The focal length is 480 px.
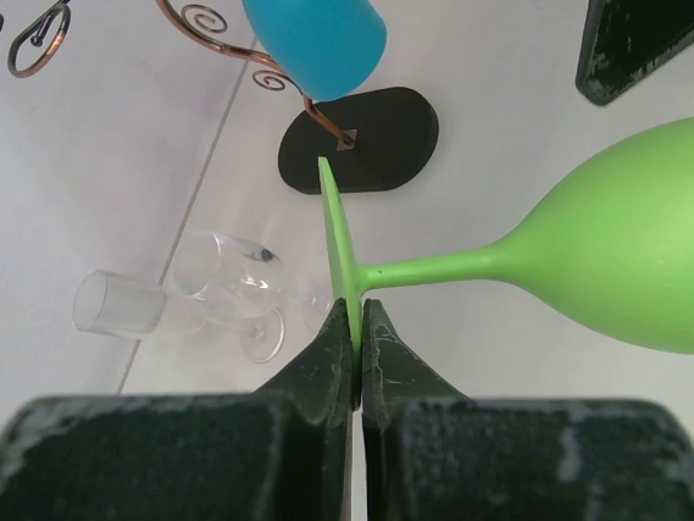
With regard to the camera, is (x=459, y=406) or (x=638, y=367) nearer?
(x=459, y=406)

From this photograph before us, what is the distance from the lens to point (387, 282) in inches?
5.50

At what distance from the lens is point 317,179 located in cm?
56.8

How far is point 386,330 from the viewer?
115 mm

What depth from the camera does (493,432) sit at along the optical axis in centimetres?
3.3

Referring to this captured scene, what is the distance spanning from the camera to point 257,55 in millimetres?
419

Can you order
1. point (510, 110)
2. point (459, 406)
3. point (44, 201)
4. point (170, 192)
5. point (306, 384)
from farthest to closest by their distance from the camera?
1. point (170, 192)
2. point (44, 201)
3. point (510, 110)
4. point (306, 384)
5. point (459, 406)

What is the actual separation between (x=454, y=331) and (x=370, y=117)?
0.865ft

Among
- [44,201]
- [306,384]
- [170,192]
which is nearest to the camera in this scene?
[306,384]

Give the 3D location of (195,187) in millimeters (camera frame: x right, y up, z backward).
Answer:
(-236, 115, -750)

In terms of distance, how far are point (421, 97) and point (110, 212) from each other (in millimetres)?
463

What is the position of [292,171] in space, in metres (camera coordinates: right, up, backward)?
(-0.068, 0.112, -0.597)

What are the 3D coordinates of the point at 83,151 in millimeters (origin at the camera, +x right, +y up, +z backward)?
(-349, 144, -636)

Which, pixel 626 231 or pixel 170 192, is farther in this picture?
pixel 170 192

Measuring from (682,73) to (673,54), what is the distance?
1.102ft

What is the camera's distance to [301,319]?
549 mm

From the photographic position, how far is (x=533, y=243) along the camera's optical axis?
13.6 centimetres

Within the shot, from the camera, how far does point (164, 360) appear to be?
0.68m

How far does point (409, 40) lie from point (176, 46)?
1.167ft

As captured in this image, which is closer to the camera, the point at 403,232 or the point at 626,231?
the point at 626,231

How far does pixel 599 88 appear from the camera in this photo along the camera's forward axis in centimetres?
12.6

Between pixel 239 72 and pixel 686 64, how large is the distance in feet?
2.04

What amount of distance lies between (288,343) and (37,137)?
40.2 centimetres
